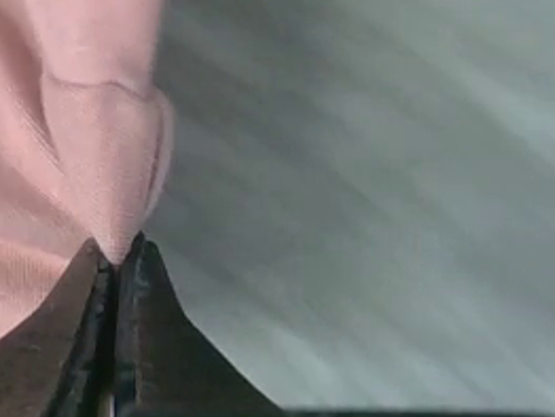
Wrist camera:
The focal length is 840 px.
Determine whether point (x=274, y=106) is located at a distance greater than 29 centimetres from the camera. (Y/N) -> N
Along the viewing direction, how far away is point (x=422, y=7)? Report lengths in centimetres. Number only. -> 18.8
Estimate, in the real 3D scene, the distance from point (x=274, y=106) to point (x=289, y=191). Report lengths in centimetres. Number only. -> 2.2
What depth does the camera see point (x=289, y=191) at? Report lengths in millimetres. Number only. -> 210
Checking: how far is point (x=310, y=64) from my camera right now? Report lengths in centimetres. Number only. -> 19.7
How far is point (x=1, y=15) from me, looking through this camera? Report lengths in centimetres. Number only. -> 18.4
